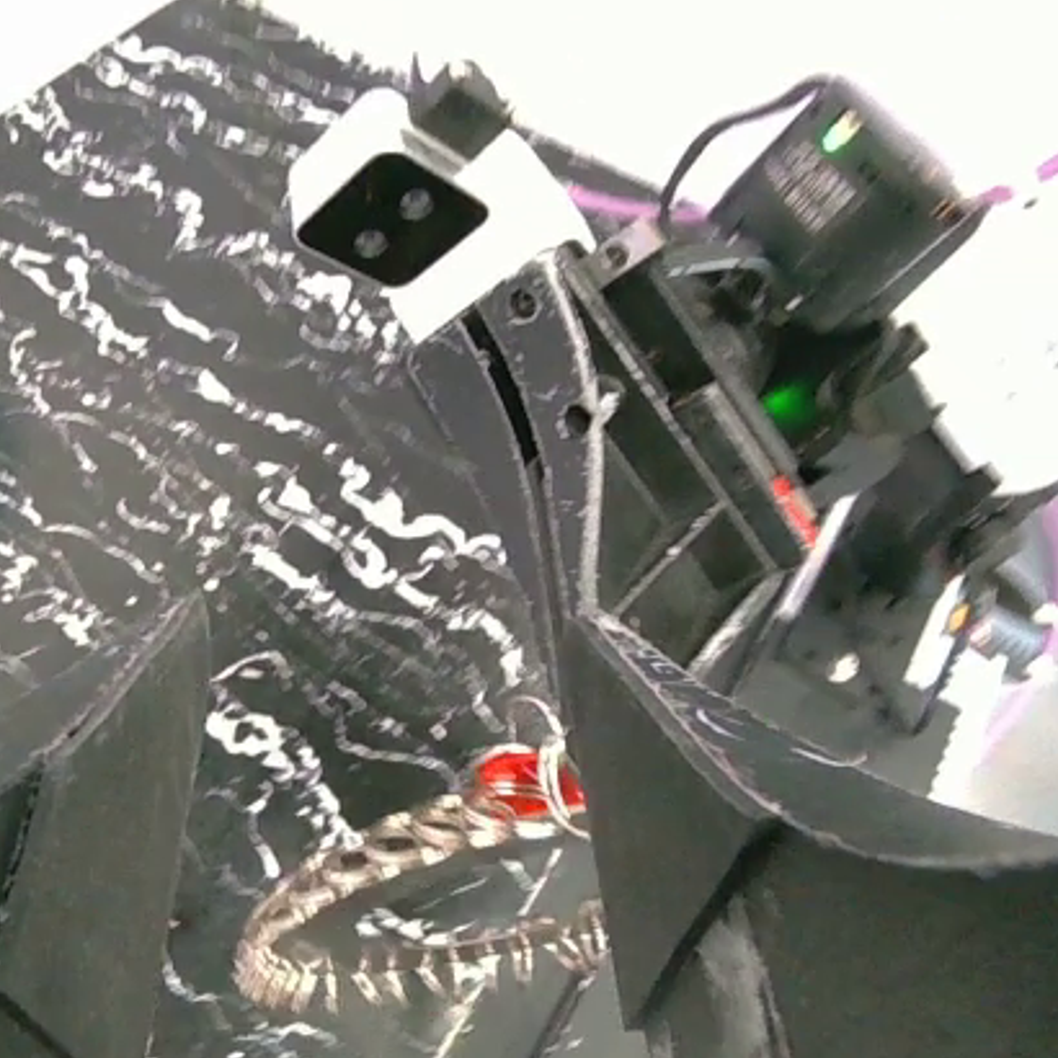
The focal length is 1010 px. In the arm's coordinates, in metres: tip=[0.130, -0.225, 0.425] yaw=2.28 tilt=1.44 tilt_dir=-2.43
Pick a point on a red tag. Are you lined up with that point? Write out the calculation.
Red tag: pixel (514, 785)
Where the gripper would land if lowered vertically: (372, 982)
Gap right in the picture: about 0.030 m
Gap up in the picture: about 0.002 m
Picture right, in the arm's axes = (cos(yaw), sin(yaw)) = (cos(2.28), sin(2.28)) = (-0.651, 0.759)
Picture up, in the arm's axes = (-sin(yaw), cos(yaw)) = (-0.759, -0.651)
Move = gap right * picture right + gap up * picture up = 0.030 * (-0.651, 0.759) + 0.002 * (-0.759, -0.651) = (-0.021, 0.021) m
New position = tip + move = (0.130, -0.225) + (-0.021, 0.021) = (0.109, -0.204) m
Distance to move = sqrt((-0.021)^2 + 0.021^2) = 0.030 m
Lined up (within 0.02 m)? 0.030 >= 0.02, so no
